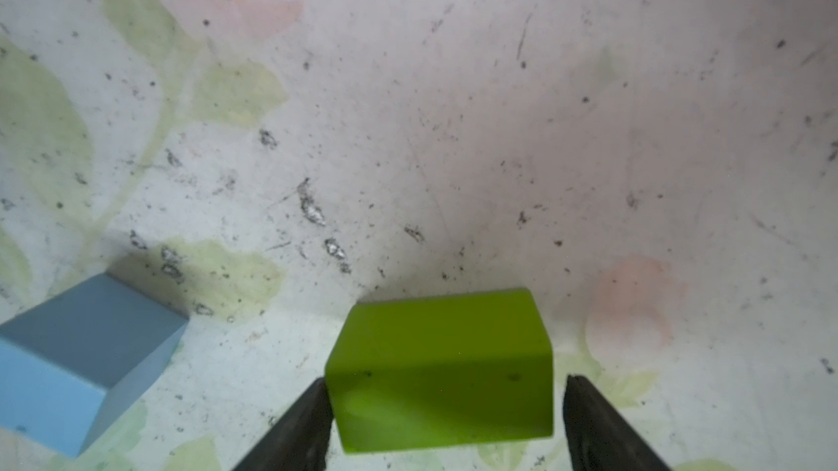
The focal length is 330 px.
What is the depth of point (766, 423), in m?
0.13
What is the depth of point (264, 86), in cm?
9.4
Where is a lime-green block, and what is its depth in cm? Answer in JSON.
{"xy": [437, 372], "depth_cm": 8.6}
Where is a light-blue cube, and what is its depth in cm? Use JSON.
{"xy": [75, 358], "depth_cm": 8.9}
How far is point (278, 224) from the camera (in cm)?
10.6
